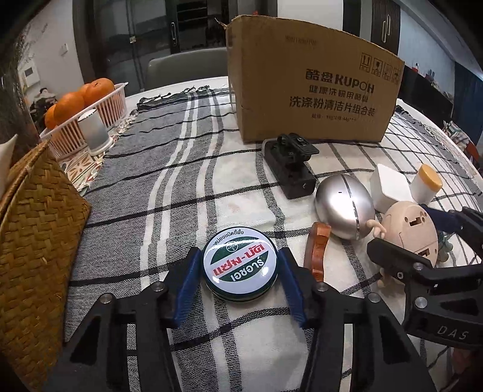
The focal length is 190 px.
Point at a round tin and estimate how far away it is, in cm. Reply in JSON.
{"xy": [238, 256], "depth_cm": 10.9}
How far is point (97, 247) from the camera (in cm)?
12.9
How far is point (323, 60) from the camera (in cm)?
13.3
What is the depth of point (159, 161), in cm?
20.2
